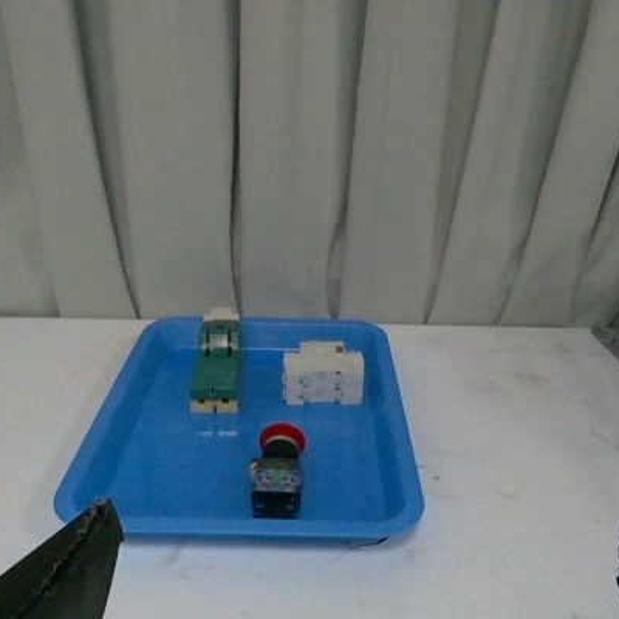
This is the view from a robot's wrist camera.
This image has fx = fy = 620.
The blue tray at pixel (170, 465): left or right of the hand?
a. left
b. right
a
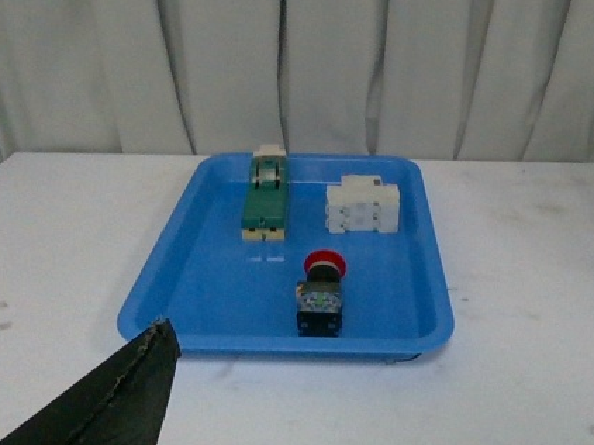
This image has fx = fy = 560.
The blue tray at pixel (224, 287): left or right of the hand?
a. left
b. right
a
